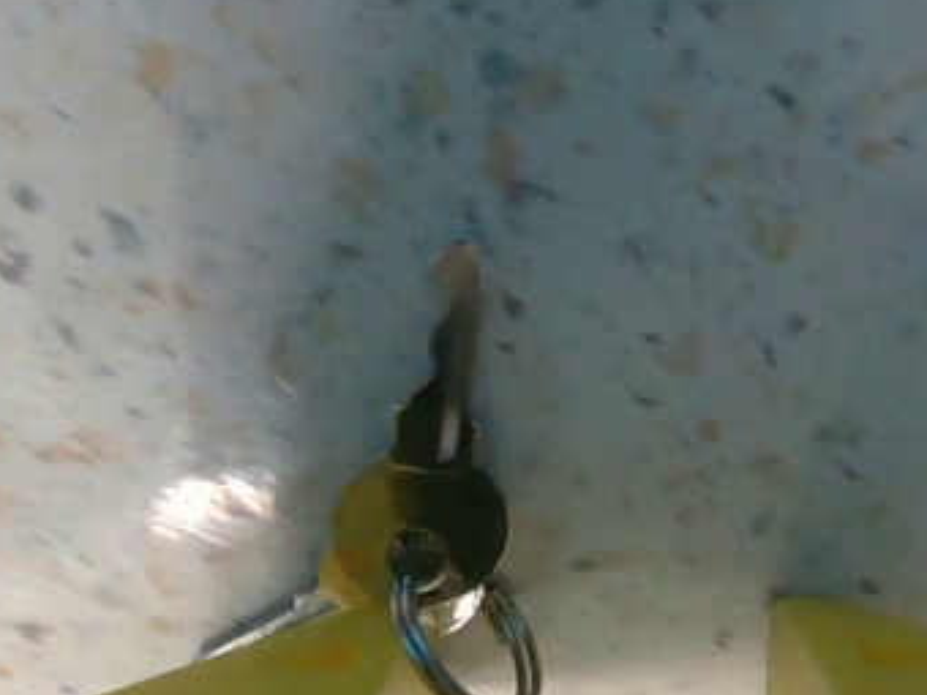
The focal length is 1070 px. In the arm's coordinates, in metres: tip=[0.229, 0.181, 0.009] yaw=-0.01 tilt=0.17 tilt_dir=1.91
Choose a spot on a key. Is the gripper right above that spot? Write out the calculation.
Key: pixel (440, 410)
Where the gripper would land: (601, 646)
Error right in the picture ≈ -0.012 m
Error up in the picture ≈ 0.023 m
Picture right, in the arm's axes = (cos(yaw), sin(yaw)) = (cos(-0.01), sin(-0.01)) = (1.000, -0.010)
Picture up, in the arm's axes = (-sin(yaw), cos(yaw)) = (0.010, 1.000)
Move = error right * picture right + error up * picture up = -0.012 * (1.000, -0.010) + 0.023 * (0.010, 1.000) = (-0.012, 0.023) m
Target = tip + move = (0.229, 0.181) + (-0.012, 0.023) = (0.217, 0.204) m
Distance to move = sqrt((-0.012)^2 + 0.023^2) = 0.026 m
Lined up (within 0.02 m)? 0.026 >= 0.02, so no
